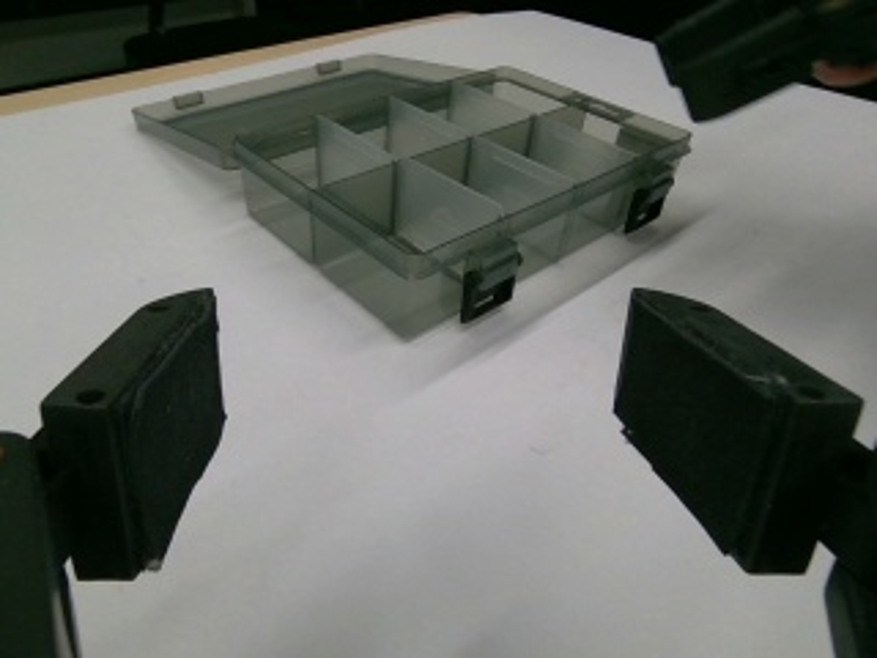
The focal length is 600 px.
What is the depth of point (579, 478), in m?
0.192
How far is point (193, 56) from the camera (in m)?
1.168
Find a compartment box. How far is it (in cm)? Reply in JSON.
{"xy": [417, 220], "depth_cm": 27.0}
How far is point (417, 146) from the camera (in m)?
0.323
